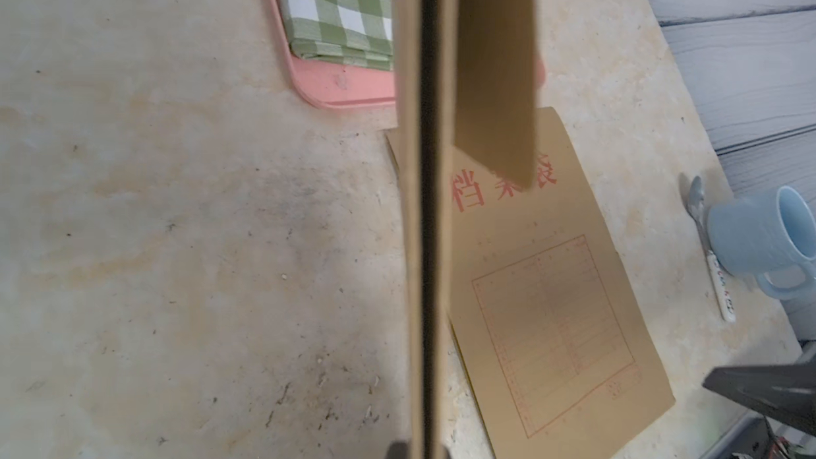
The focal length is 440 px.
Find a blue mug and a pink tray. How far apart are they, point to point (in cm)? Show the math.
Blue mug: pixel (765, 237), depth ≈ 55.0 cm
Pink tray: pixel (334, 86), depth ≈ 39.0 cm
Difference in the image plane ≈ 52.7 cm
Depth difference = 55.0 - 39.0 = 16.0 cm
Total distance = √(difference in the image plane² + depth difference²) = √(52.7² + 16.0²) = 55.1 cm
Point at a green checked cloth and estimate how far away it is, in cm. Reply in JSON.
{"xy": [334, 9], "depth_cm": 39.7}
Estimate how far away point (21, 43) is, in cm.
29.4
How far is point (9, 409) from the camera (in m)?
0.242
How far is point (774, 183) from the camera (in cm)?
66.7
